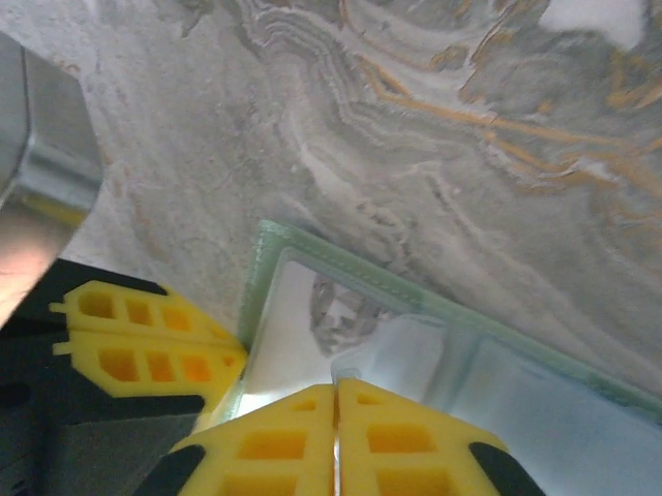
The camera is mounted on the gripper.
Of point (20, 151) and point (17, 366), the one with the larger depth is point (17, 366).
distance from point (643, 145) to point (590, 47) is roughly 2.6 centimeters
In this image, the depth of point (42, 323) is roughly 9.7 centimeters.
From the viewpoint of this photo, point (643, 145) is 8.9 centimeters away.
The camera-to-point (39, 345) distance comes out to 9.2 centimeters.
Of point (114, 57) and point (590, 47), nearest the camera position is point (590, 47).
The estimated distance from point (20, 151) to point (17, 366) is 5.9 centimeters.
